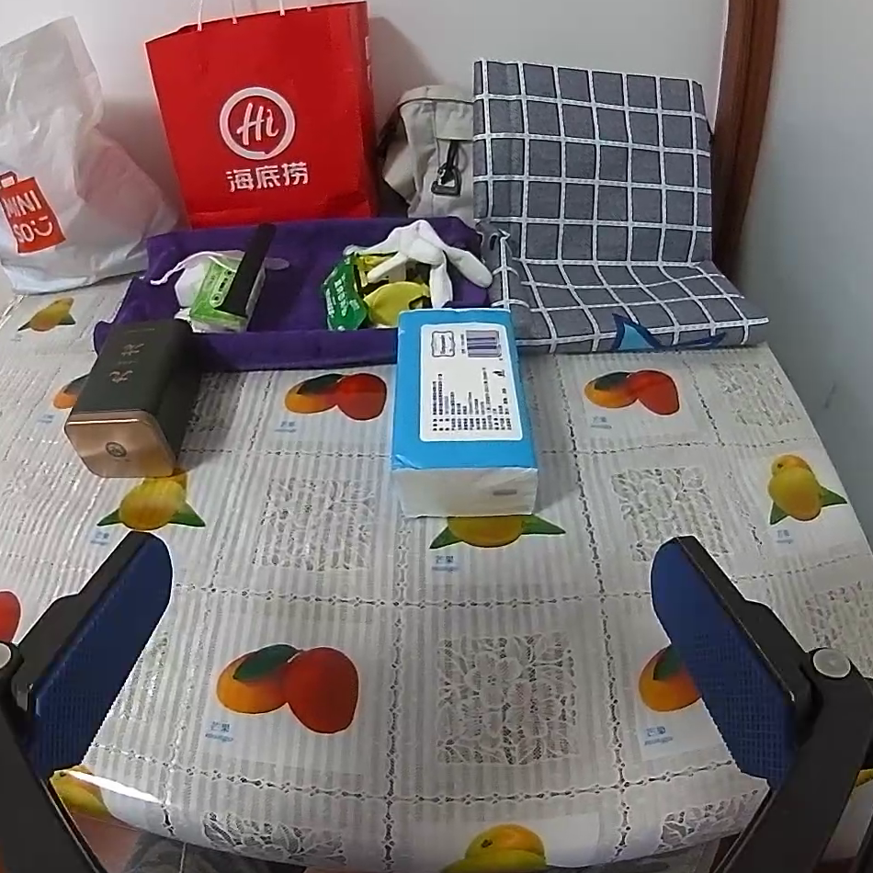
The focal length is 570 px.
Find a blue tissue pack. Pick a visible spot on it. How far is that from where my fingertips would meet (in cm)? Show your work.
Where the fingertips would meet: at (418, 531), depth: about 12.9 cm
Blue tissue pack: at (464, 457), depth: about 33.5 cm
Ahead = object depth - fingertip depth = 33.5 - 12.9 = 20.6 cm
Right of the fingertips: about 2.9 cm
Down from the fingertips: about 1.2 cm
Distance = sqrt(ahead^2 + right^2 + down^2) = sqrt(20.6^2 + 2.9^2 + 1.2^2) = 20.8 cm
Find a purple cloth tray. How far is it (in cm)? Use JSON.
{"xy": [286, 333], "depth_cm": 46.2}
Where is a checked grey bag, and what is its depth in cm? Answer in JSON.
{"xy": [592, 166], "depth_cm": 53.2}
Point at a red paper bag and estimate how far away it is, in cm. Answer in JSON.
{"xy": [265, 100], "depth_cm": 53.5}
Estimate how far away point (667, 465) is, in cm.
38.7
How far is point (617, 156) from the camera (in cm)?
53.2
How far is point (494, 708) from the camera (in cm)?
27.0
